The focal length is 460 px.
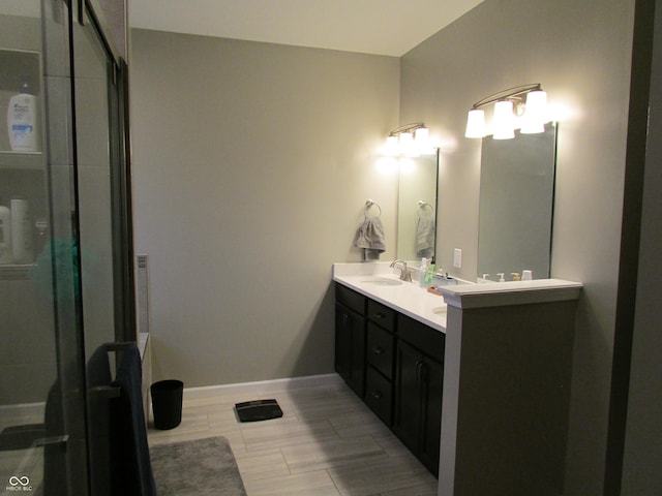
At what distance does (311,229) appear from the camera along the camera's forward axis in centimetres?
361

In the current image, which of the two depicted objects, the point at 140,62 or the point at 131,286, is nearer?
the point at 131,286

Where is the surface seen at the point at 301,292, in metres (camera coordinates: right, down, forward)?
(-0.23, 0.36, 3.64)

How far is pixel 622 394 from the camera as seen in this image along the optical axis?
61 centimetres

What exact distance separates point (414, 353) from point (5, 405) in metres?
1.93

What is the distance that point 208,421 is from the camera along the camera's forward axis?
3.10 metres

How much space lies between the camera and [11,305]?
0.96 meters

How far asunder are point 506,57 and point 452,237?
44.1 inches

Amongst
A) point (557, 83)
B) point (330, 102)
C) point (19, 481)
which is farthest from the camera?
point (330, 102)

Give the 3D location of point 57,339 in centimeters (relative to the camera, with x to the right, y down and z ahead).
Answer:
(-70, 23, 117)

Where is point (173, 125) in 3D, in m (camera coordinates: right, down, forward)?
(-1.11, -0.86, 3.23)

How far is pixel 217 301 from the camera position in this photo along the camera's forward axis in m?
3.45

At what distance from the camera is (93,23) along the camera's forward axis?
1584mm

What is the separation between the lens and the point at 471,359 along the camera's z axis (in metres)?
1.91

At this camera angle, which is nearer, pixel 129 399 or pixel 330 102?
pixel 129 399

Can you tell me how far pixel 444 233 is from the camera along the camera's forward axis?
10.3 ft

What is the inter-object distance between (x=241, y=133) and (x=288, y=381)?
1957mm

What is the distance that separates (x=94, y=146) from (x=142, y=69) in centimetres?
174

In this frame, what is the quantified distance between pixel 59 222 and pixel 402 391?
204 cm

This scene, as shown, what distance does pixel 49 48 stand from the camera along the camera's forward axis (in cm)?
111

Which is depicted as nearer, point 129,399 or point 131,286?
point 129,399

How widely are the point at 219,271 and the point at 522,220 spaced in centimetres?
213

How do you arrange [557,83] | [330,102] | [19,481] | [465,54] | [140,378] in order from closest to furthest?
1. [19,481]
2. [140,378]
3. [557,83]
4. [465,54]
5. [330,102]
